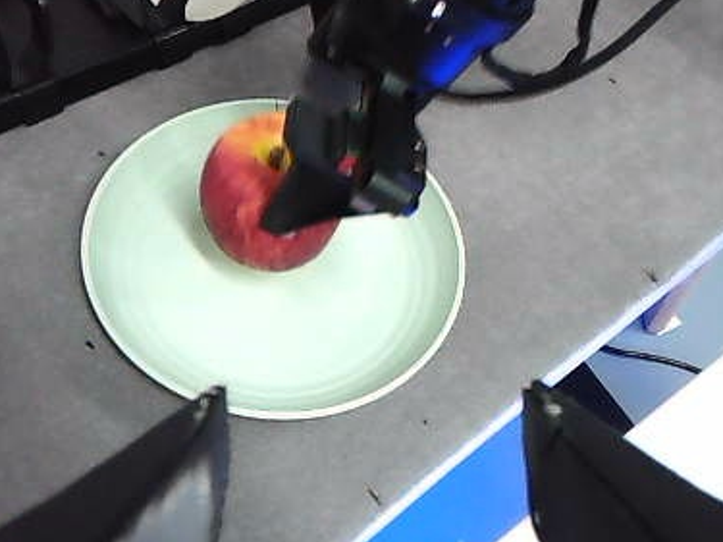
### Given the gripper's current pointing direction, how far ahead of the fingertips is the plate at (334, 353)?
[1] 0.284m
[2] 0.469m
[1]

### You're trying to reach the plate at (334, 353). Move left or right?
[1] right
[2] left
[2]

